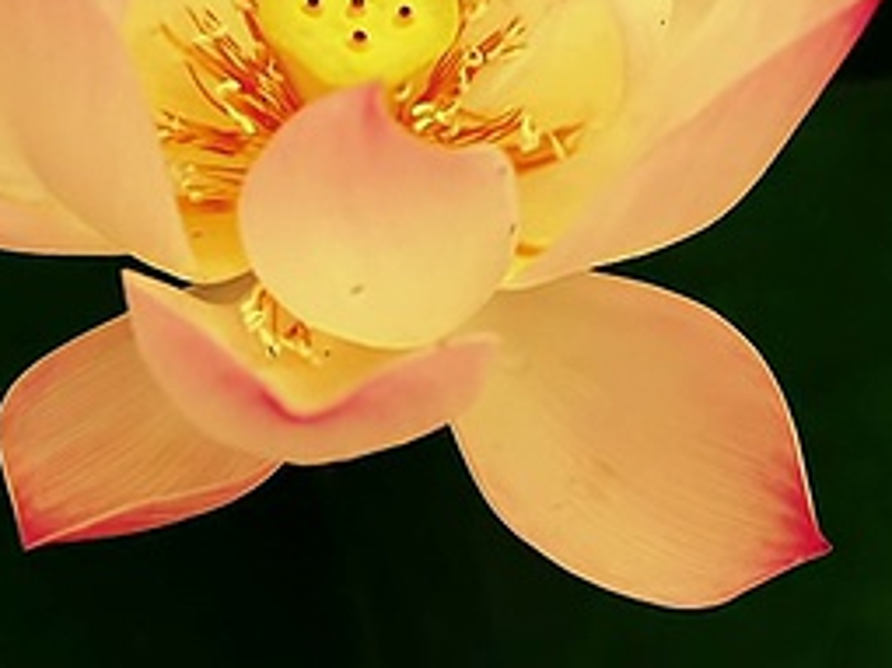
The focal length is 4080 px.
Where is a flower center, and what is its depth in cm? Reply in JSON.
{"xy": [337, 50], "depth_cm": 59.9}
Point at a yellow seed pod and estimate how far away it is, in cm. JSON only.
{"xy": [358, 12], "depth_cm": 60.3}
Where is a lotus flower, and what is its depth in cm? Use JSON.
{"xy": [362, 78], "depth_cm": 60.2}
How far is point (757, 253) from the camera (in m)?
0.711
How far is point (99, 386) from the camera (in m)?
0.584
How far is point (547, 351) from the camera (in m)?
0.593
